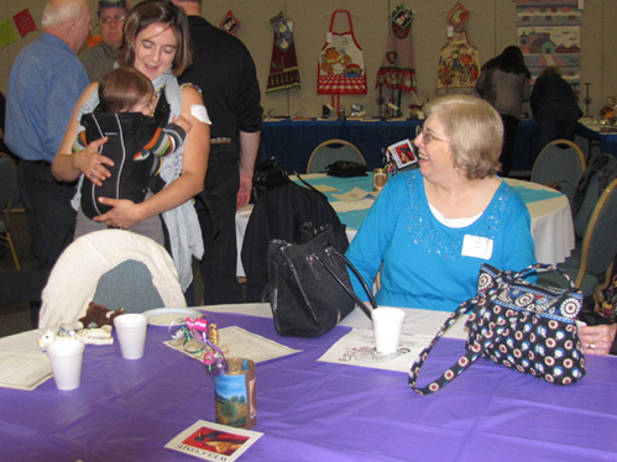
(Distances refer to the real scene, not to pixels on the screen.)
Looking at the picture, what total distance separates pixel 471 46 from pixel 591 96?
5.44 feet

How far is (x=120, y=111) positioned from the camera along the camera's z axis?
2.18m

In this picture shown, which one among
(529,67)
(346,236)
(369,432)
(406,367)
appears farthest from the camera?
(529,67)

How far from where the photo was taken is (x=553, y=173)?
204 inches

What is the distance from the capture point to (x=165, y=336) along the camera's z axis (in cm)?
173

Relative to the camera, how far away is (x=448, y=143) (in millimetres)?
2149

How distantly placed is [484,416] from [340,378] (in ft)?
1.01

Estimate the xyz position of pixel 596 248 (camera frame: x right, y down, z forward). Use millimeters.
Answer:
(1287, 81, 3273)

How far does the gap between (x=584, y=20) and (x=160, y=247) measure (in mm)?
8673

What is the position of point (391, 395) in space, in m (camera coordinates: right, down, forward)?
(0.16, 0.33, 1.42)

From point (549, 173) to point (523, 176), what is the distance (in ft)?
11.1

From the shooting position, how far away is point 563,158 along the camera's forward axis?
16.9ft

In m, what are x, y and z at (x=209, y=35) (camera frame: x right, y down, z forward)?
(-0.40, -0.79, 2.85)

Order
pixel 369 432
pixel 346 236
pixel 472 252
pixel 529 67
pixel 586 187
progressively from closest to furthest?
pixel 369 432, pixel 472 252, pixel 346 236, pixel 586 187, pixel 529 67

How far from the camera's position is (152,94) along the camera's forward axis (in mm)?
2237

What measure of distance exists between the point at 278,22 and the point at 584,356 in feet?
28.3

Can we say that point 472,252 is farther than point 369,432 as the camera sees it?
Yes

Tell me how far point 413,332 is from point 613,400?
19.6 inches

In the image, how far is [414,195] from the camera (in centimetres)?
221

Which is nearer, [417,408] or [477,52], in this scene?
[417,408]

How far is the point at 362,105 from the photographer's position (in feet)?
31.9

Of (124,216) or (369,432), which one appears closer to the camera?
(369,432)

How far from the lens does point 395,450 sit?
1.20 meters
